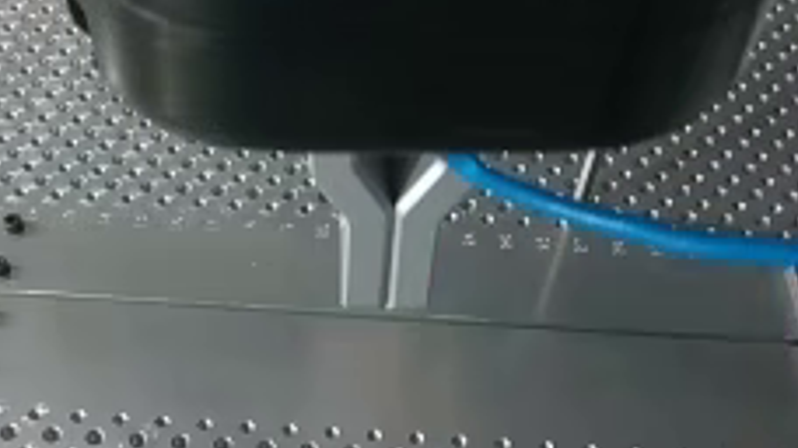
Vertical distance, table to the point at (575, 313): 0.000 meters
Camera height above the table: 0.441 meters
